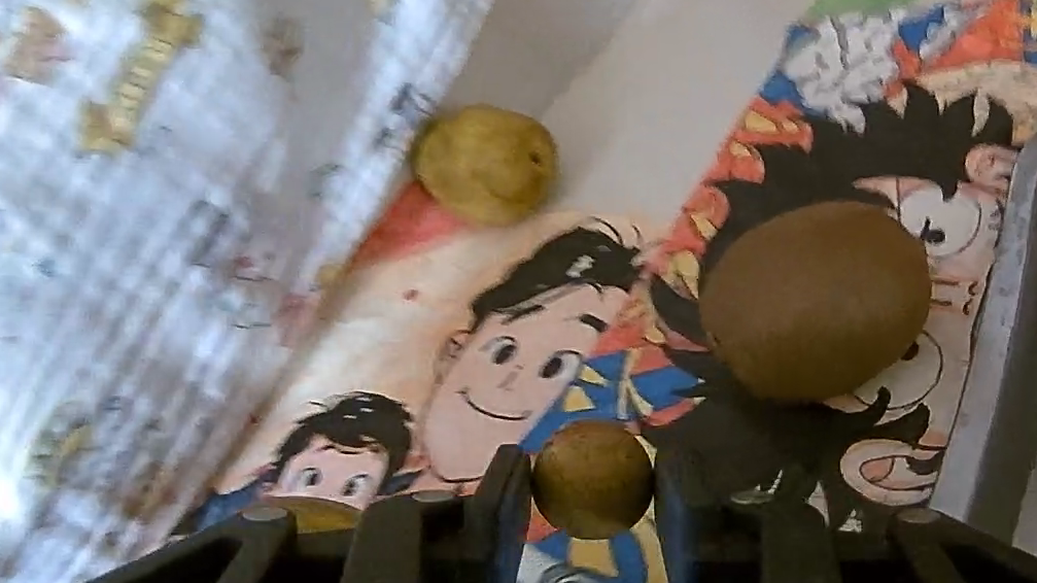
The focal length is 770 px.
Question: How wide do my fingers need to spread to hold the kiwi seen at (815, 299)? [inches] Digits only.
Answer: 2.4

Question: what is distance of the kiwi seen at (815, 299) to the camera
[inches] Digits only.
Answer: 7.6

